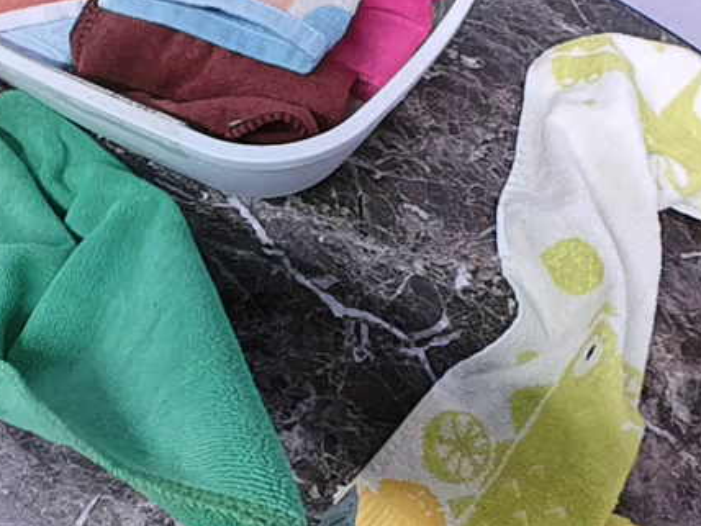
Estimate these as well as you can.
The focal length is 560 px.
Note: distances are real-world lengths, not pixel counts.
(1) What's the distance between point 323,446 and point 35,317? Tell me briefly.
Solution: About 148mm.
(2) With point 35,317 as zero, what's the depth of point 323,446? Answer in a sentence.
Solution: Point 323,446 is 38mm farther back.
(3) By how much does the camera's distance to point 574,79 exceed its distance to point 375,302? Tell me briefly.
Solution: 57mm behind.
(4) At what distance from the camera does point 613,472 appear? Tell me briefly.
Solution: Around 216mm.
